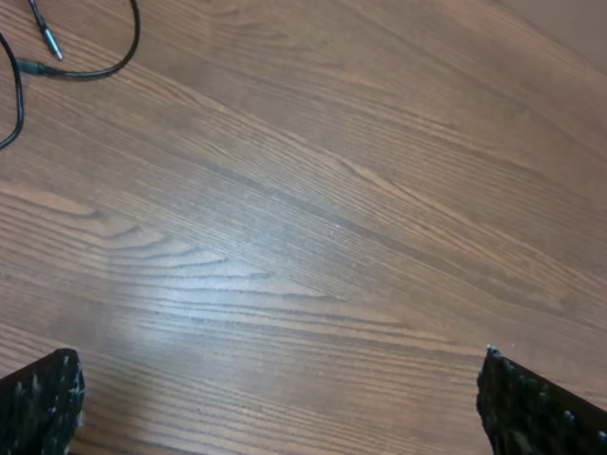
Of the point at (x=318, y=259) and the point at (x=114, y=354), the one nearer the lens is the point at (x=114, y=354).
